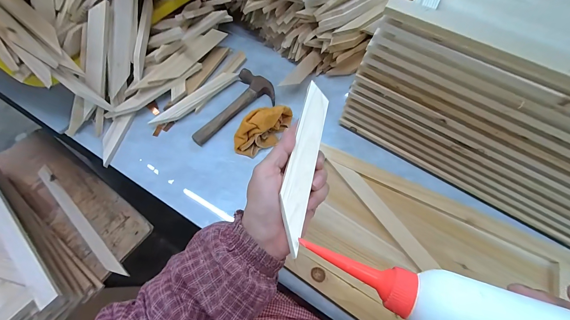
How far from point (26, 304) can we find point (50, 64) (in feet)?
1.22

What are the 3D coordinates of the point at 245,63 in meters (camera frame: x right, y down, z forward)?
(-0.089, -0.220, 0.548)

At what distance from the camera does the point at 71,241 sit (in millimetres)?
587

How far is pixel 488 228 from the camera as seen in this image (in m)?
0.39

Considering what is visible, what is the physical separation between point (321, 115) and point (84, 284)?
589mm

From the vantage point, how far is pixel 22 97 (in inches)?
18.50

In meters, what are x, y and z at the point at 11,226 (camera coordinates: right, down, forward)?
(-0.487, 0.118, 0.429)

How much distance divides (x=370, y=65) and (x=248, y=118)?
0.691 ft

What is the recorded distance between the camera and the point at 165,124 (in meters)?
0.46

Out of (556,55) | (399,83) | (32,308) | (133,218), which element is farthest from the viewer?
(133,218)

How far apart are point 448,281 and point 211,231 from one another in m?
0.19

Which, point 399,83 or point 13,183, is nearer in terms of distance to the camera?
point 399,83

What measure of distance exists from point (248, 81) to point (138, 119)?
0.23 m

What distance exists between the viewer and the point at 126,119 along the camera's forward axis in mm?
458

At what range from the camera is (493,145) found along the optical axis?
334 millimetres

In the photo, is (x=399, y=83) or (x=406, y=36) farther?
(x=399, y=83)

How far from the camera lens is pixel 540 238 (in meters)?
0.38

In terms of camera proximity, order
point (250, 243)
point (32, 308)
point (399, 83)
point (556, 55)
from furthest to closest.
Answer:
point (32, 308) > point (399, 83) > point (556, 55) > point (250, 243)

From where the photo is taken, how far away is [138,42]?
45.1 cm

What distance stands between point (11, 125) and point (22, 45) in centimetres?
140.3

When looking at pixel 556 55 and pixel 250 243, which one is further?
pixel 556 55

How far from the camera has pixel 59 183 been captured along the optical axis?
0.65m

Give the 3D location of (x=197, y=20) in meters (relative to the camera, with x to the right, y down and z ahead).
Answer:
(-0.189, -0.303, 0.523)
